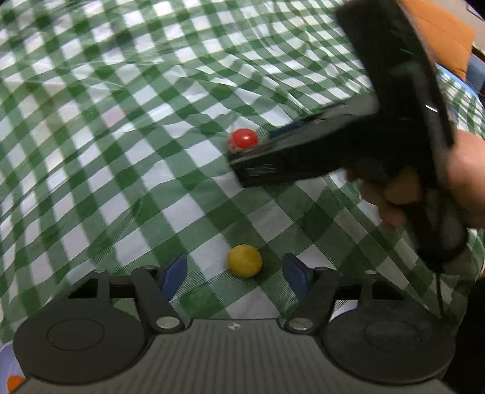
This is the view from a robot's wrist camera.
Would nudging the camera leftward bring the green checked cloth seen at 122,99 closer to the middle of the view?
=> Yes
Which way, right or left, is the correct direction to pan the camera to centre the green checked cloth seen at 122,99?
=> Left
